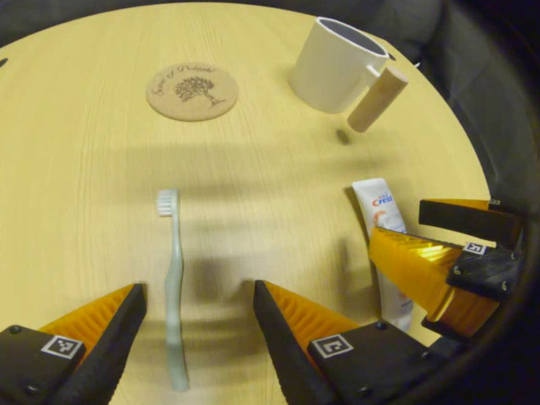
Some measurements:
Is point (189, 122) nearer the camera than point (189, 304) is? no
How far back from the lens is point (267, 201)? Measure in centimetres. 20.2 cm
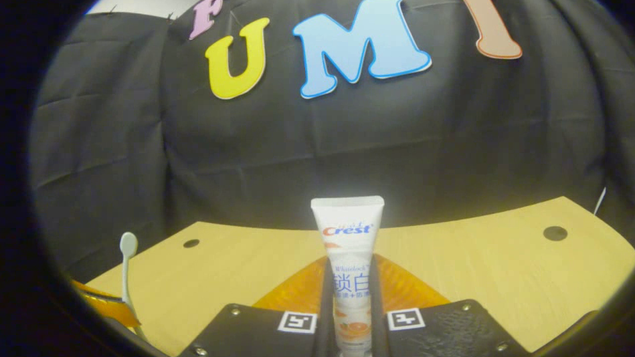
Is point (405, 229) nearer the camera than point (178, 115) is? yes
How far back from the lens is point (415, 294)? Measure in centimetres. 8.5 cm
